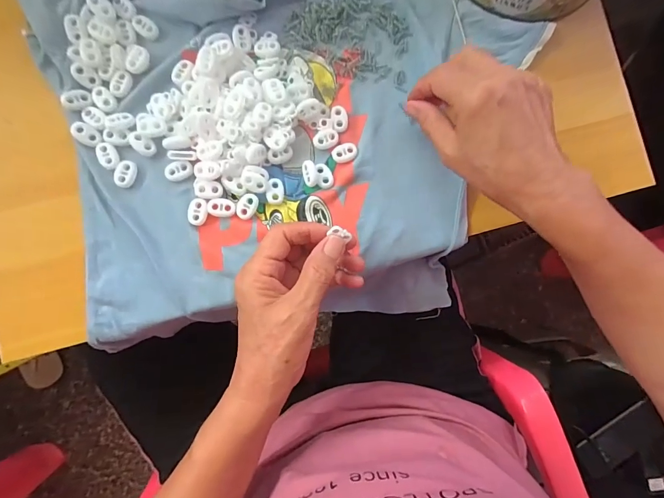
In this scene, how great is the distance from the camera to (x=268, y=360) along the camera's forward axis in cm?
24.4

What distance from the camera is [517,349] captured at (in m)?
0.733

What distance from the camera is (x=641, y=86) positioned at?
0.691 metres

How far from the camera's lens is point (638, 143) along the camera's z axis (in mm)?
362

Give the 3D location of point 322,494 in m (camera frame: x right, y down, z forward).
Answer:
(-0.006, 0.157, 0.234)

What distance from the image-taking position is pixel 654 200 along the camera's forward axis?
0.720 m

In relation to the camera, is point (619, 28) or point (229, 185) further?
point (619, 28)

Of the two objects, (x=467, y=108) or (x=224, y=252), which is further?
(x=224, y=252)

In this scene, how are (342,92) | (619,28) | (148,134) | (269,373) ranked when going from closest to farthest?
(269,373), (148,134), (342,92), (619,28)

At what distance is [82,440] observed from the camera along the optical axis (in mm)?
777

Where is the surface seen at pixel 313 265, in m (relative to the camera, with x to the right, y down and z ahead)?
(-0.013, 0.012, 0.260)

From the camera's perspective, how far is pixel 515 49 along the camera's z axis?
34.6cm

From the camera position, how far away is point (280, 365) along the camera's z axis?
24.4 cm

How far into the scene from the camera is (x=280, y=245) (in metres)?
0.264

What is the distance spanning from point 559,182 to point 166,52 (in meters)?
0.326

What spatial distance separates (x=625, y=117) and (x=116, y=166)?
0.479m

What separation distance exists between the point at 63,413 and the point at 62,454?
78 millimetres

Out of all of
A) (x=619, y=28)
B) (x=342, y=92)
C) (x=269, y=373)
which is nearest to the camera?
(x=269, y=373)

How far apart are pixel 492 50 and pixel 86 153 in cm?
37.3

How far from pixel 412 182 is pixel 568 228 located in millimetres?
128

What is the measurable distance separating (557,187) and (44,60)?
39.9cm

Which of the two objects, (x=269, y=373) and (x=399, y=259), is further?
(x=399, y=259)

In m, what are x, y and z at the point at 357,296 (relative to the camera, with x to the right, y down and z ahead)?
(0.027, 0.051, 0.392)
